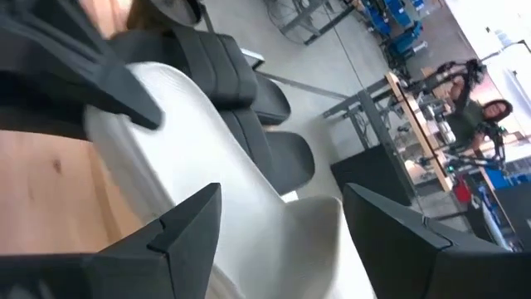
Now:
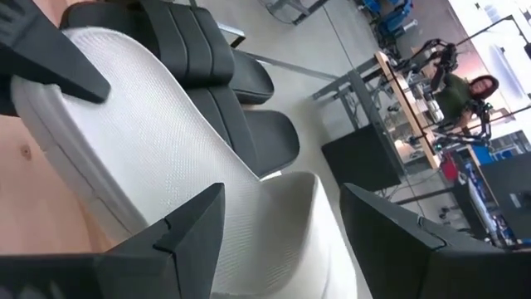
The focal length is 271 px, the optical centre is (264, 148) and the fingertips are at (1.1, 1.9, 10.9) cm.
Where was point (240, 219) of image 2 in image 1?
[267, 241]
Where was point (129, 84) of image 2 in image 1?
[178, 112]
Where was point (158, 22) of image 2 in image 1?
[190, 50]
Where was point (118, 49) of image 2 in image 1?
[169, 81]
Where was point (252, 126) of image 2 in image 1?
[272, 147]
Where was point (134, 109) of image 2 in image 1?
[181, 133]
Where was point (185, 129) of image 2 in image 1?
[221, 150]
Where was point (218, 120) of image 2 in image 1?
[242, 140]
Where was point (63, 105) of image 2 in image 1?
[130, 131]
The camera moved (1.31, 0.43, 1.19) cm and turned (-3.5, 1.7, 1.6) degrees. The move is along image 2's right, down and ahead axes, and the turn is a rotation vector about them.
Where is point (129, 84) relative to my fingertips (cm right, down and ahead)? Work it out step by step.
Match in image 1: (178, 112)
Lens distortion: small
Without the rotation = (178, 112) rotated by (3.5, -1.7, -1.6) degrees = (167, 97)
Shift in x = 167 - 129 = 38 px
Pixels from centre = 167 - 264 = -97 px
Depth = (focal length * move right - pixels from centre * move ahead) / shift = (271 * 1.31 - (-97) * 1.19) / 38 = (355.01 - (-115.43)) / 38 = 470.44 / 38 = 12.4 cm
Right of the camera = (x - centre x) * depth / focal length = (129 - 264) * 12.4 / 271 = -6.2 cm
Down from the camera = (y - centre y) * depth / focal length = (84 - 148) * 12.4 / 271 = -2.9 cm
From the fingertips = (right, down, depth) - fingertips = (-6.2, -2.9, 12.4) - (1.1, 1.9, 10.9) = (-7.3, -4.8, 1.5) cm
Is that point where the fingertips would close? no
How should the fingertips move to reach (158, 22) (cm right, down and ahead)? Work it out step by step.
Match in image 1: (190, 50)
Lens distortion: small
Without the rotation = (190, 50) rotated by (3.5, -1.7, -1.6) degrees = (176, 32)
Shift in x = 176 - 158 = 18 px
Pixels from centre = 176 - 264 = -88 px
Depth = (focal length * move right - pixels from centre * move ahead) / shift = (271 * 1.31 - (-88) * 1.19) / 18 = (355.01 - (-104.72)) / 18 = 459.73 / 18 = 25.5 cm
Right of the camera = (x - centre x) * depth / focal length = (158 - 264) * 25.5 / 271 = -10.0 cm
Down from the camera = (y - centre y) * depth / focal length = (22 - 148) * 25.5 / 271 = -11.9 cm
From the fingertips = (right, down, depth) - fingertips = (-10.0, -11.9, 25.5) - (1.1, 1.9, 10.9) = (-11.1, -13.8, 14.6) cm
Is that point where the fingertips would close? no
